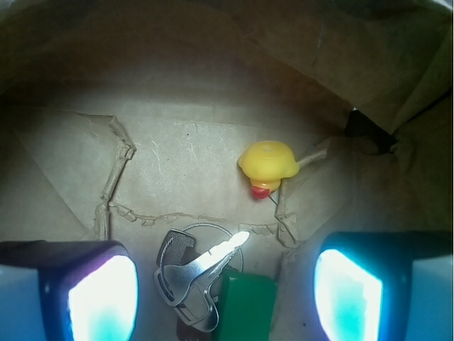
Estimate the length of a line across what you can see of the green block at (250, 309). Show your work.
Actual size ≈ 3.1 cm
Edge pixels: (218, 304), (272, 314)
Size in the image = sqrt((272 - 218)^2 + (314 - 304)^2) = 55 px
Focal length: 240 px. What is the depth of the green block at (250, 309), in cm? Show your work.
Depth = focal length * actual size / size in the image = 240 * 3.1 / 55 = 13.5 cm
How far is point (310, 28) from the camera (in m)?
0.087
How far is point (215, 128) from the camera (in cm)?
15.3
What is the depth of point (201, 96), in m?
0.149
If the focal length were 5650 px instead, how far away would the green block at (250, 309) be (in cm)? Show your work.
Depth = focal length * actual size / size in the image = 5650 * 3.1 / 55 = 318.5 cm
